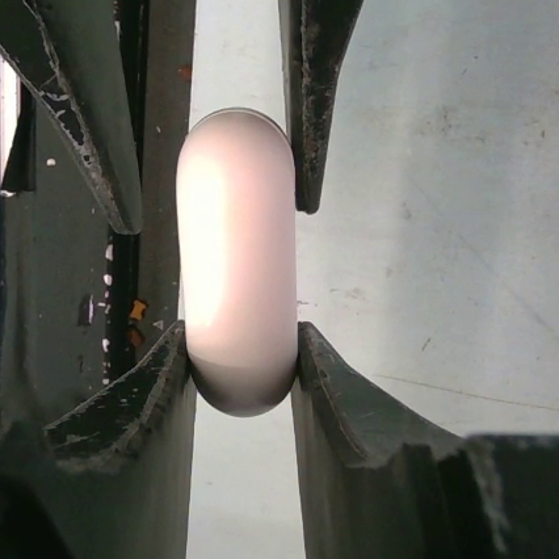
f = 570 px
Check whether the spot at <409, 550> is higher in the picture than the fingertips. no
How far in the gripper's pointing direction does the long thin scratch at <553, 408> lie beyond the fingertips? about 24 mm
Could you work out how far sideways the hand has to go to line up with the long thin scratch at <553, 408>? right 133 mm
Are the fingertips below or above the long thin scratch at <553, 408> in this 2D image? above
